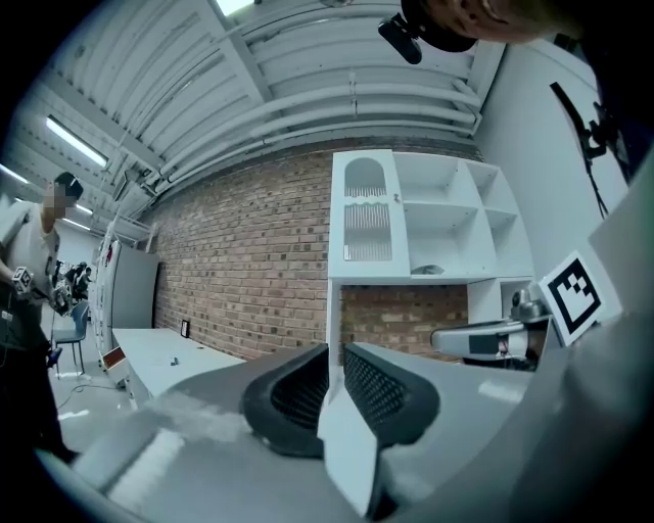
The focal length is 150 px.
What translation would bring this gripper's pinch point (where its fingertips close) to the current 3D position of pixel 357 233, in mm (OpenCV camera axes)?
(89, -173, 467)

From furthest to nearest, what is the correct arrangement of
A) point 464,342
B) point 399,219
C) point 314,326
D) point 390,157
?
point 314,326 > point 390,157 > point 399,219 > point 464,342

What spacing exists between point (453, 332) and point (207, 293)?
1416mm

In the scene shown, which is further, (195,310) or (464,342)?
(195,310)

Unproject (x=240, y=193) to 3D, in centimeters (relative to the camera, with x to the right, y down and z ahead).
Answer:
(-80.2, -63.0, 117.7)

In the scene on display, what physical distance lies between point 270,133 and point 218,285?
136.4 centimetres

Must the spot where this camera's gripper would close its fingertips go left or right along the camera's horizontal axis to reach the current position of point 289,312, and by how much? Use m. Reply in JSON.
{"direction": "left", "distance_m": 0.254}

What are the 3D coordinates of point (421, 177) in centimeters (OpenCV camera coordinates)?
(51.5, -50.4, 74.4)

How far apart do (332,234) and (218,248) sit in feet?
3.44

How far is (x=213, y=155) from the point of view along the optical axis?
1.13 meters

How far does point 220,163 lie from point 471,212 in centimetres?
223.4

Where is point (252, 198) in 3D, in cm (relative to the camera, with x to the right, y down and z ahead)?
(-64.4, -54.3, 112.8)

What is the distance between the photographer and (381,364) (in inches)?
2.89

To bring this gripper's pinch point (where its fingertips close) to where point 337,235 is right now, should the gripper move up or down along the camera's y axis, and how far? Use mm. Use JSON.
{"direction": "up", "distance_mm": 165}

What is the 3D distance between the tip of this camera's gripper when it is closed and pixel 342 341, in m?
0.76

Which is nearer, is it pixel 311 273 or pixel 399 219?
pixel 399 219

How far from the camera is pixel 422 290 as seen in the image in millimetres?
760

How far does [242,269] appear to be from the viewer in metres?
0.99

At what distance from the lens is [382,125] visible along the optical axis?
96.5 centimetres

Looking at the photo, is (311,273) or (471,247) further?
(311,273)

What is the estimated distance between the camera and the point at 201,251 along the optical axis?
112.1 cm

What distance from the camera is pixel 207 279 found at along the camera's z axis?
104.1 centimetres

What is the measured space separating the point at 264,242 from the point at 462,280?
44.57 inches

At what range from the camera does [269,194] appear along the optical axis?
3.609 ft

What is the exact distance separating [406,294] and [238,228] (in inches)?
49.16

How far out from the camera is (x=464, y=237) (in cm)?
63.9

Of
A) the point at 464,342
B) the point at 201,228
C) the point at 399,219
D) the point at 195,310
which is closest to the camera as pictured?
the point at 464,342
